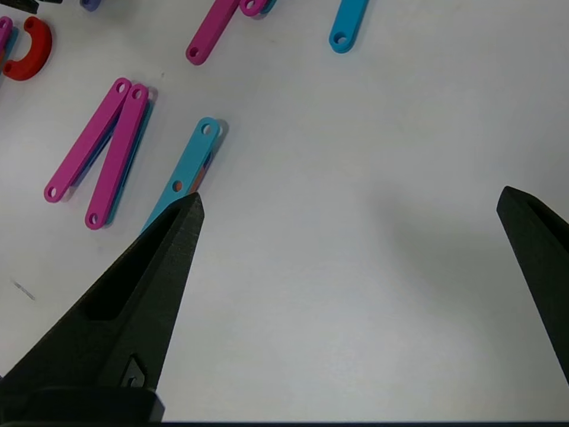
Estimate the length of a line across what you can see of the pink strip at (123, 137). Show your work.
Actual size ≈ 12.8 cm
Edges: (93, 228), (141, 85)
Size in pixels = √((141 − 93)² + (228 − 85)²) = 151 px
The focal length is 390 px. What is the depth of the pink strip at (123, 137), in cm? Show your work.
Distance = focal length × actual size / size in pixels = 390 × 12.8 / 151 = 33.1 cm
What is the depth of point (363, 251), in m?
0.260
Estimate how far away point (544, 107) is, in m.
0.242
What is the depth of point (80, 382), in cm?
6.5
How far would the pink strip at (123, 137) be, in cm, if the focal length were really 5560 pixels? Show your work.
Distance = focal length × actual size / size in pixels = 5560 × 12.8 / 151 = 471.3 cm
